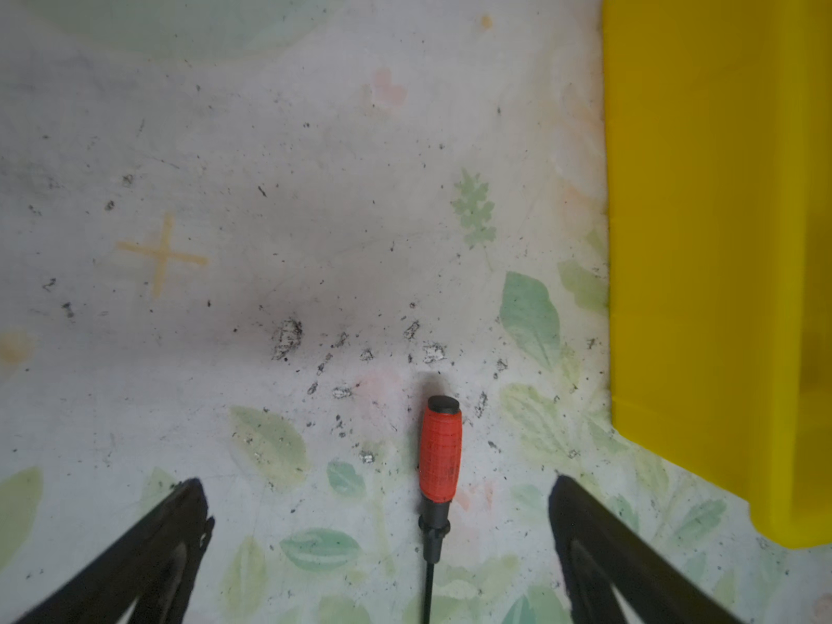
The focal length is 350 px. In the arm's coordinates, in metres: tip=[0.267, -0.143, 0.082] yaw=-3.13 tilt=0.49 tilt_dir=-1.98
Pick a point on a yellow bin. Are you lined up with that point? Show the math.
Yellow bin: at (748, 94)
Going straight down, the gripper lands at: (347, 416)
Offset right in the image ≈ 0.133 m
Offset up in the image ≈ 0.118 m
Image right, in the arm's axes = (cos(yaw), sin(yaw)) = (cos(-3.13), sin(-3.13)) = (-1.000, -0.012)
Image up, in the arm's axes = (-sin(yaw), cos(yaw)) = (0.012, -1.000)
Move = offset right × image right + offset up × image up = 0.133 × (-1.000, -0.012) + 0.118 × (0.012, -1.000) = (-0.132, -0.120) m
Goal = tip + move = (0.267, -0.143) + (-0.132, -0.120) = (0.135, -0.263) m
Length of the move = √((-0.132)² + (-0.120)²) = 0.178 m
Lined up (within 0.02 m)? 0.178 ≥ 0.02, so no
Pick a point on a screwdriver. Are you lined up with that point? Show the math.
Screwdriver: at (442, 414)
Going straight down, the gripper lands at: (347, 416)
Offset right in the image ≈ 0.040 m
Offset up in the image ≈ 0.004 m
Image right, in the arm's axes = (cos(yaw), sin(yaw)) = (cos(-3.13), sin(-3.13)) = (-1.000, -0.012)
Image up, in the arm's axes = (-sin(yaw), cos(yaw)) = (0.012, -1.000)
Move = offset right × image right + offset up × image up = 0.040 × (-1.000, -0.012) + 0.004 × (0.012, -1.000) = (-0.040, -0.004) m
Goal = tip + move = (0.267, -0.143) + (-0.040, -0.004) = (0.227, -0.147) m
Length of the move = √((-0.040)² + (-0.004)²) = 0.040 m
Lined up (within 0.02 m)? 0.040 ≥ 0.02, so no
